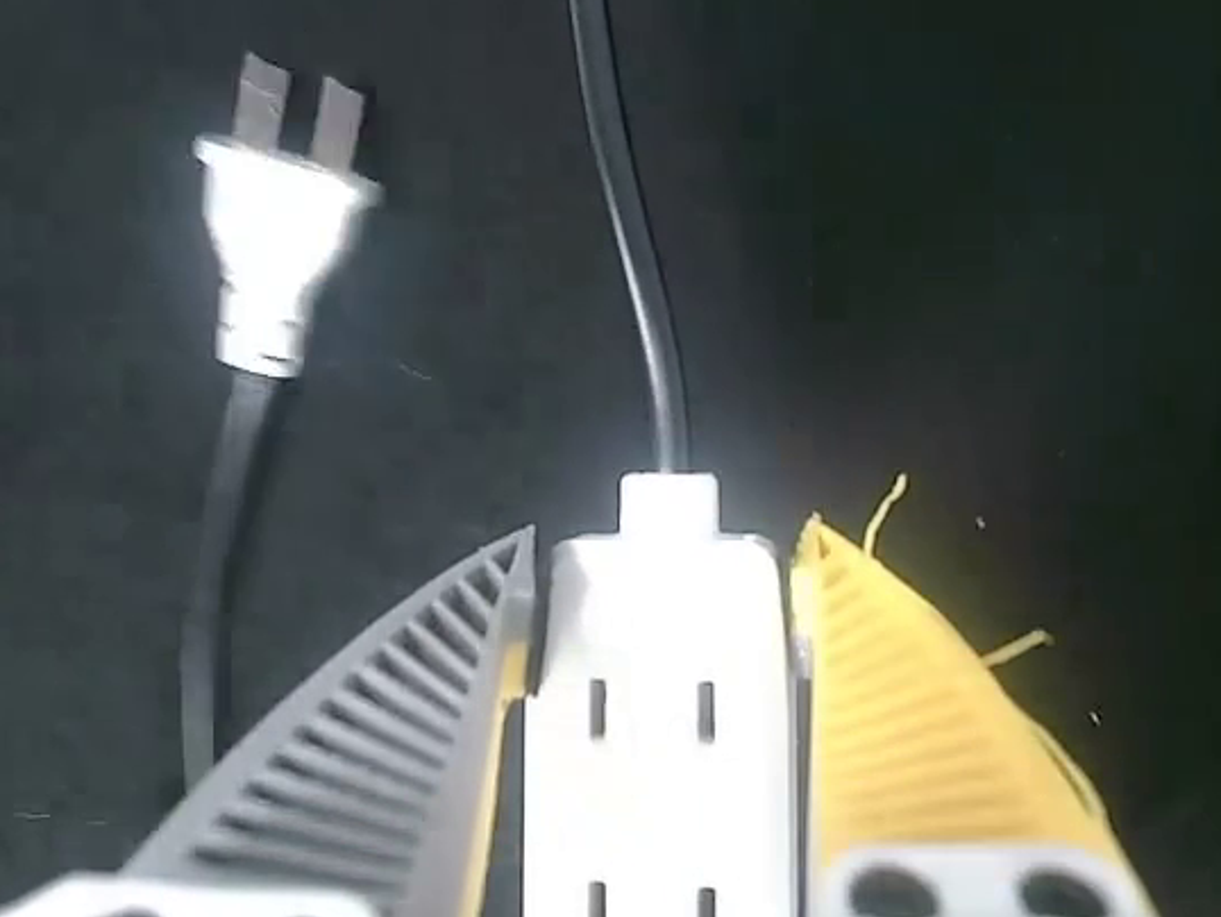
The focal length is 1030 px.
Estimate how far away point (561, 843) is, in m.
0.117
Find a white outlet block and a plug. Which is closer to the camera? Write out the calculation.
White outlet block: at (661, 725), depth ≈ 11.8 cm
Plug: at (282, 214), depth ≈ 17.9 cm
Depths: 11.8 < 17.9
Closer: white outlet block
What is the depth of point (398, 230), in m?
0.184
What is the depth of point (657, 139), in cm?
18.0
